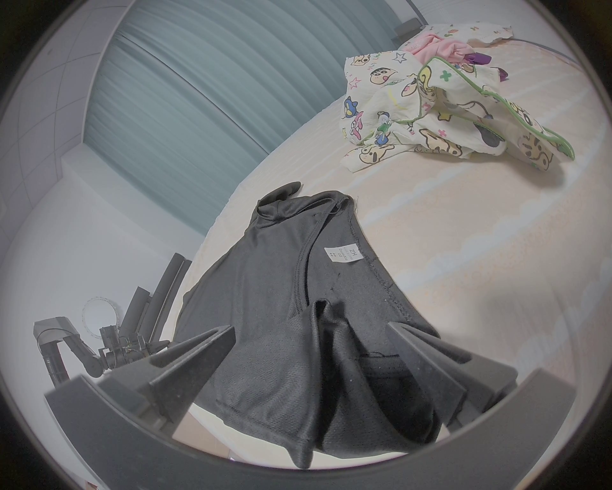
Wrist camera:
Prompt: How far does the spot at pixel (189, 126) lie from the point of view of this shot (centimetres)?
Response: 118.9 centimetres.

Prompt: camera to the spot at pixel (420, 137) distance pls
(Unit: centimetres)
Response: 12.6 centimetres.

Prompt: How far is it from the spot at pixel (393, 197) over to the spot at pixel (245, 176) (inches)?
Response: 70.6 inches.

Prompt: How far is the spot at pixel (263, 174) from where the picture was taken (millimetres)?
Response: 750 millimetres.

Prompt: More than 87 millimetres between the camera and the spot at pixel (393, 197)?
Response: Yes.

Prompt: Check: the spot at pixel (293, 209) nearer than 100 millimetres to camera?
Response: No.

